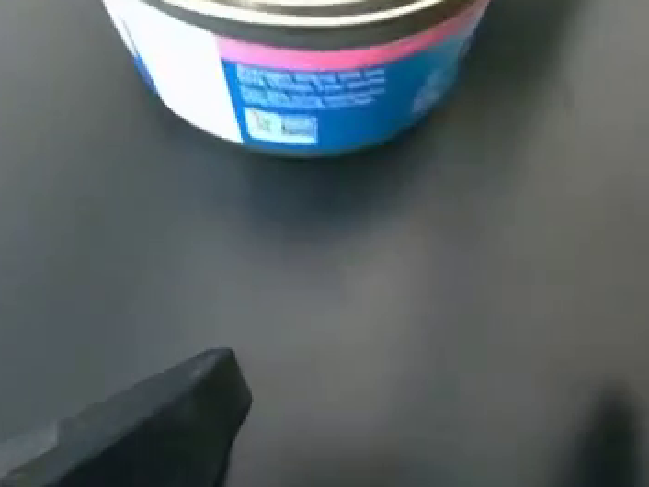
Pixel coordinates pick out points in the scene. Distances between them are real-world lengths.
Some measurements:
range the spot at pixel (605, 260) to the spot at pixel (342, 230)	59 mm
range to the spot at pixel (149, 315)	119 mm
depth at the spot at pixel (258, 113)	116 mm
